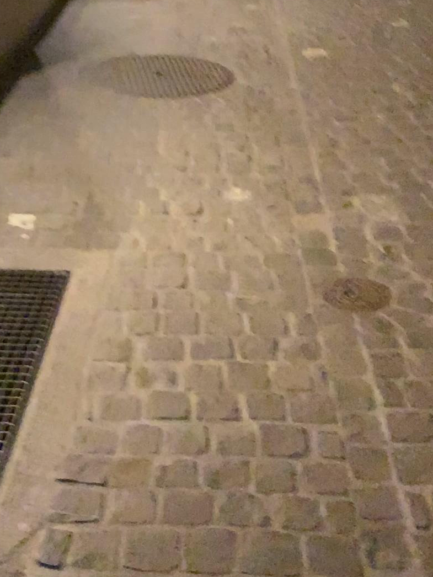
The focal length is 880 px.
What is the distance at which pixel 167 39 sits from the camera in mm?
4448

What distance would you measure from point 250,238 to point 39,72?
1.79 meters

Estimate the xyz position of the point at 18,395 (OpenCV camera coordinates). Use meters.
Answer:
(-0.46, 0.25, 2.05)

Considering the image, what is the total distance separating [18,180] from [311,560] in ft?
6.00

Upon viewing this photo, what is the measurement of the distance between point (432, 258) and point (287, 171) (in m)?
0.72

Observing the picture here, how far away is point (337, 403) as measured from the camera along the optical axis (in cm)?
205

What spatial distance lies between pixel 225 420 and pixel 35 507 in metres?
0.47

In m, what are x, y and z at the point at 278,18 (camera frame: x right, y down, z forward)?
(0.35, -1.49, 4.78)

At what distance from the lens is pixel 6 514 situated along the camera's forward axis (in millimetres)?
1746

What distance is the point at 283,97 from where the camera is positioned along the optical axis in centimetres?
375

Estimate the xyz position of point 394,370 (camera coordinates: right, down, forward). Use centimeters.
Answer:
(42, 19, 215)

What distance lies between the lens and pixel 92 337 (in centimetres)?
225

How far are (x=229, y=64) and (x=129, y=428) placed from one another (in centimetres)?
257

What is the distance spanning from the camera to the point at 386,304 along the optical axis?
239cm

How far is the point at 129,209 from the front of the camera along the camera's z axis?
286 centimetres

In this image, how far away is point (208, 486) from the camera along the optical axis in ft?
5.98

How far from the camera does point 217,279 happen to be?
2.49m
